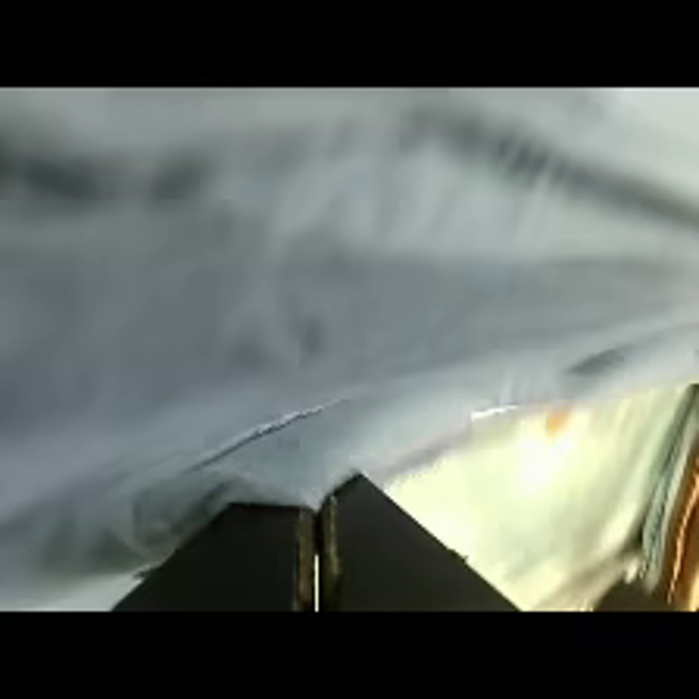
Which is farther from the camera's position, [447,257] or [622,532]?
[622,532]

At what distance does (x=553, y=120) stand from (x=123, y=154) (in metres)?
0.221

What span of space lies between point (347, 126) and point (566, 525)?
1.381 ft

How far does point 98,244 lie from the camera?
0.199m

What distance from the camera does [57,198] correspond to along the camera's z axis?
186mm

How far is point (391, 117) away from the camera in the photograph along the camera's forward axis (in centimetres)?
26.2

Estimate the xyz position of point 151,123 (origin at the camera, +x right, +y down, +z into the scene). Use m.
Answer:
(-0.046, -0.063, 0.196)

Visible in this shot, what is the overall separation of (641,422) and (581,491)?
0.297 feet

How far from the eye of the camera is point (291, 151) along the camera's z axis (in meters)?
0.235

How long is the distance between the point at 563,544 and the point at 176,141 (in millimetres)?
486

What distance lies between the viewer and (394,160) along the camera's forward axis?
0.896ft

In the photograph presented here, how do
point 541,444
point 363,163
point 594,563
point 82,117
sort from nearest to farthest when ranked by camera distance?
1. point 82,117
2. point 363,163
3. point 541,444
4. point 594,563

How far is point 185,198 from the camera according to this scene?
21.3 centimetres

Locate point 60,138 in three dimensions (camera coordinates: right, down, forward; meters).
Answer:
(-0.064, -0.054, 0.180)

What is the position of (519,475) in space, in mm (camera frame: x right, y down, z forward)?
(122, 72, 471)

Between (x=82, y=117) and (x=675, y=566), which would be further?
(x=675, y=566)

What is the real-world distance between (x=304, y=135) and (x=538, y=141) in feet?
0.486

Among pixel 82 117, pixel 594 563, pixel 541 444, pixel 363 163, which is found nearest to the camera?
pixel 82 117

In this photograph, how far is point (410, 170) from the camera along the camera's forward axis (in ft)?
0.923

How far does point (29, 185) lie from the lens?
17.9cm

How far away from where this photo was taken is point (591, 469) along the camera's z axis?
1.860ft

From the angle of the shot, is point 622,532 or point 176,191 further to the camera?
point 622,532

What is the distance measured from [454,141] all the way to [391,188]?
1.49 inches
